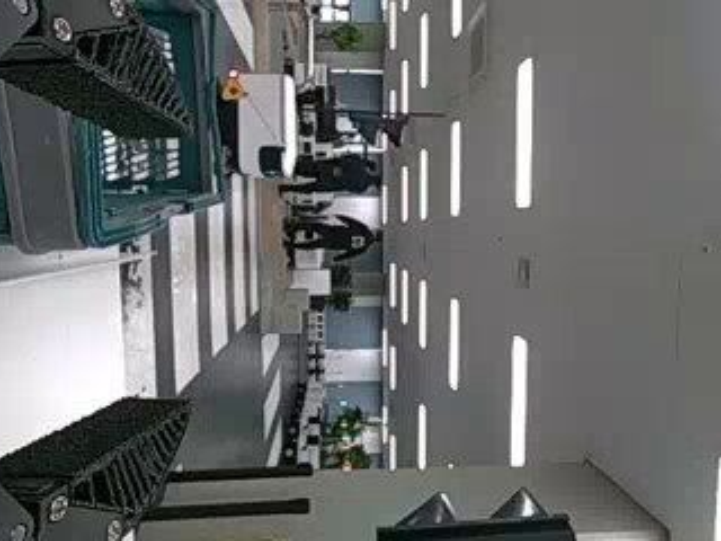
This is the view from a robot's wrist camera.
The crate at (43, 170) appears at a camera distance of 0.8 ft.
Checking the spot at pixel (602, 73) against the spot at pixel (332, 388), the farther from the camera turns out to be the spot at pixel (332, 388).
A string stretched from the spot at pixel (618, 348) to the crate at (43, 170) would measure 10.4 ft.
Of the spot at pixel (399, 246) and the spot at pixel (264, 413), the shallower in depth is the spot at pixel (264, 413).
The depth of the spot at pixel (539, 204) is 13.0 ft.
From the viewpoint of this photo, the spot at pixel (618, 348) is 9.4 ft away.
